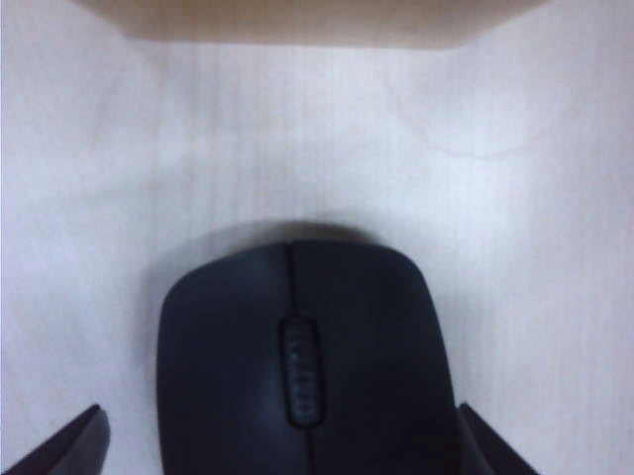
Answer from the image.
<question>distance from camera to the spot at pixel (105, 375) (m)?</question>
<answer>0.114 meters</answer>
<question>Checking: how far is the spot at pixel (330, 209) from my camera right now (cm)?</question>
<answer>11.0 centimeters</answer>
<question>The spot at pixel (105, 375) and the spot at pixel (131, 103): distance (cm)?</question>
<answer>6.7 centimeters</answer>
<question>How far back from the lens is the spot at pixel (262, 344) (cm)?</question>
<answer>8.8 centimeters</answer>
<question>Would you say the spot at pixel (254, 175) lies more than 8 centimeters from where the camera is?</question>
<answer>yep</answer>
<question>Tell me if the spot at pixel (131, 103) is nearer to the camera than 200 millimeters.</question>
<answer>yep</answer>
